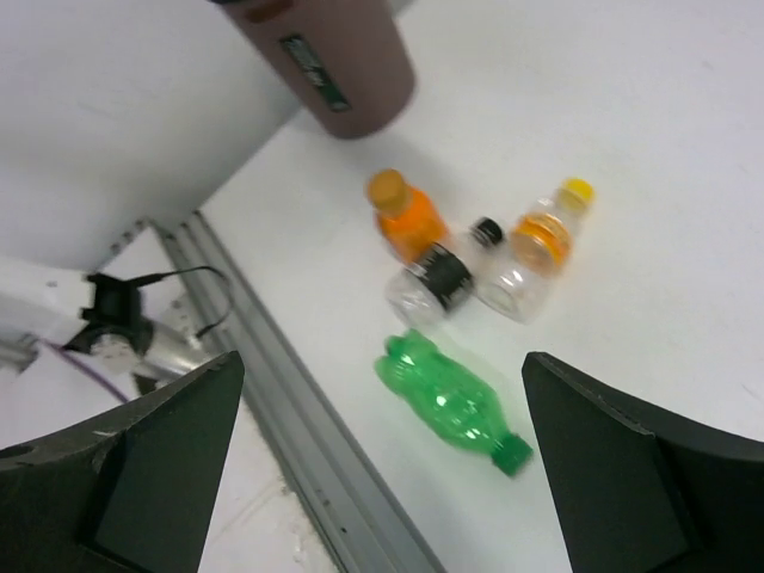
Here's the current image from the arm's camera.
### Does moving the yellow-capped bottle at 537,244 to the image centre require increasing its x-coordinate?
no

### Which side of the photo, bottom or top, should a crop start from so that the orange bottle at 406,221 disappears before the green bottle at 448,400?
top

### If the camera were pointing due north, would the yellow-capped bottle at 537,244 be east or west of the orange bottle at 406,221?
east

